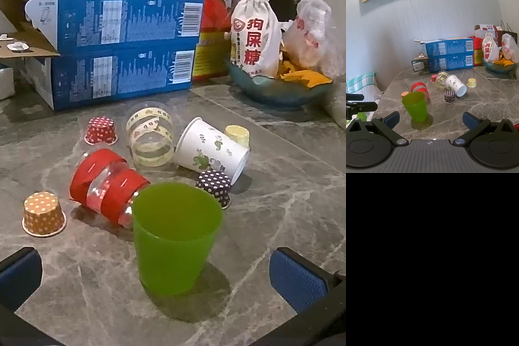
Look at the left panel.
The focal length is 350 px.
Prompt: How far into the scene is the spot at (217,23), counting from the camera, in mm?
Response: 741 mm.

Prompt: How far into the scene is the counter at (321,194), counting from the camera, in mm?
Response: 464 mm.

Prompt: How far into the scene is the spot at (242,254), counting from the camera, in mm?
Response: 358 mm.

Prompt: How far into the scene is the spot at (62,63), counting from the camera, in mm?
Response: 547 mm.

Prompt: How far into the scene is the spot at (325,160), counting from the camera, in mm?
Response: 548 mm.

